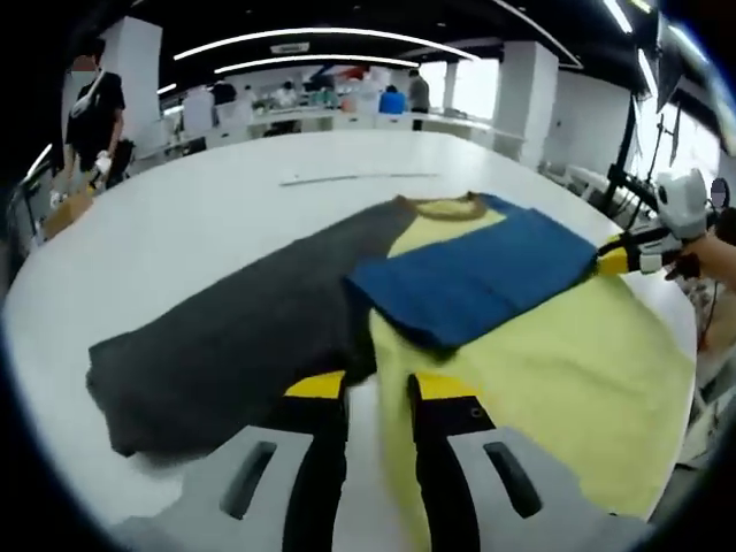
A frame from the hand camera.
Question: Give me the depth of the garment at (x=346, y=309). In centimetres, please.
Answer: 16.1 centimeters

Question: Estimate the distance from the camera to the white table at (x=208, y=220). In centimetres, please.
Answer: 26.2 centimeters

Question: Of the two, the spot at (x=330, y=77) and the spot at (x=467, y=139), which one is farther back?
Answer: the spot at (x=330, y=77)

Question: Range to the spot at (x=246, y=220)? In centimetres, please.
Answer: 25.9 centimeters

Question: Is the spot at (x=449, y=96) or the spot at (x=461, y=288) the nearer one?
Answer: the spot at (x=461, y=288)

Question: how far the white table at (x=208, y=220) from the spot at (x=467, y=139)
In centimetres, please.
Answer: 295.6 centimeters

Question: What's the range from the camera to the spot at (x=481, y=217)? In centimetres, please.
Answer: 28.1 centimeters

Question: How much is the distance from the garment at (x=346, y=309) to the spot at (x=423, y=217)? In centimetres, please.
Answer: 15.4 centimeters

